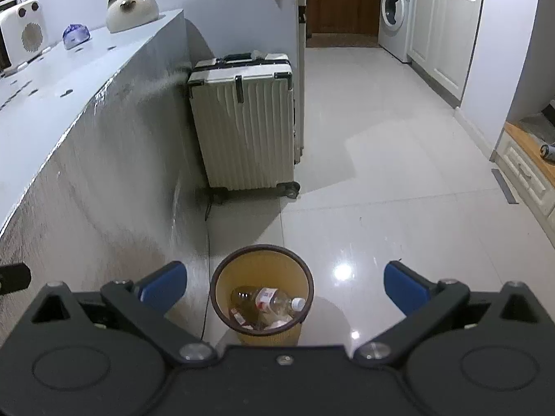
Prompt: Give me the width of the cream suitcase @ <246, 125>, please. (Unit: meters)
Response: The cream suitcase @ <246, 125> is approximately 0.34 m in width.

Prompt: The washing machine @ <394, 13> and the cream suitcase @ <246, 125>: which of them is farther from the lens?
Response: In terms of distance to the camera, between the washing machine @ <394, 13> and the cream suitcase @ <246, 125> the larger belongs to the washing machine.

